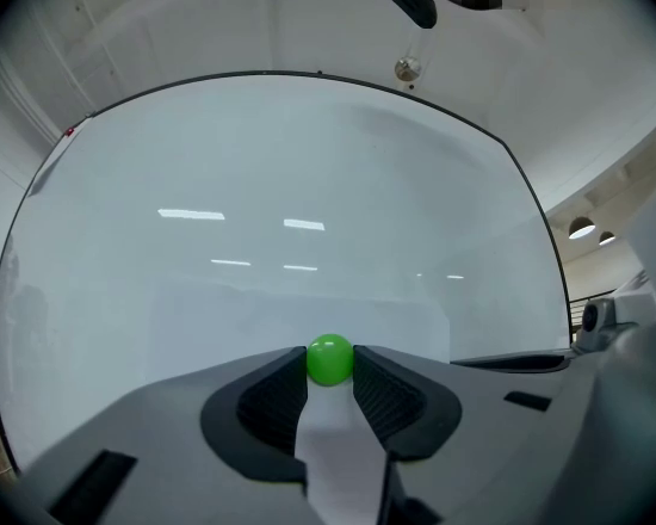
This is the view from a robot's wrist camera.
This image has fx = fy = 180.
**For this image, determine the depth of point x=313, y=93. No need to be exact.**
Somewhere near 19 centimetres.

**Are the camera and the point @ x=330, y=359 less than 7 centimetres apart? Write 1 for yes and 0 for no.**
0

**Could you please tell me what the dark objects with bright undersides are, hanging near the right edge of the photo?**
They are hanging ceiling lamps.

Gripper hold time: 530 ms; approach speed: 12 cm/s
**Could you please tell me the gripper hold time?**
530 ms

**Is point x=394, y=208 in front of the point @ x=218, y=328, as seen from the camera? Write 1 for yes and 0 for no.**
0

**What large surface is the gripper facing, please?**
A glossy whiteboard

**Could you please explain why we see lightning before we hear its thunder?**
Light travels much faster through air than sound does, so the flash reaches us first.

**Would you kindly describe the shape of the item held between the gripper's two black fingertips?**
It is round, like a ball.

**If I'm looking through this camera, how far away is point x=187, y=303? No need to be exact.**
Roughly 10 centimetres from the viewpoint.

